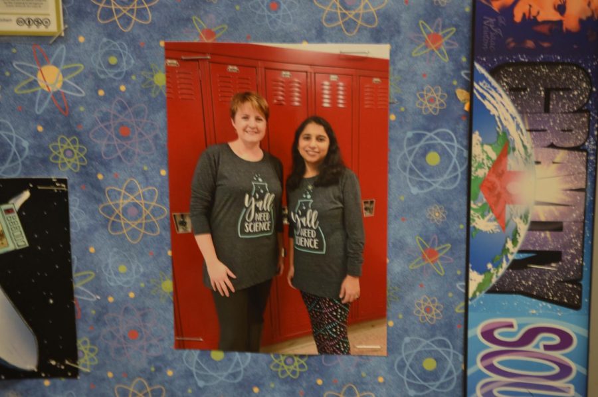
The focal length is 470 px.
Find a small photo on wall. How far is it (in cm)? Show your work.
Location: (263, 199)
Endpoints: (271, 45), (290, 353)
Size in pixels = sqrt((290 - 271)**2 + (353 - 45)**2) = 309 px
True size ~ 15.2 cm
Depth = focal length * true size / size in pixels = 470 * 15.2 / 309 = 23.1 cm
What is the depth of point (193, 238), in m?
0.236
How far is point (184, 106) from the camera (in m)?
0.230
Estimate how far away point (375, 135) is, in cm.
22.9
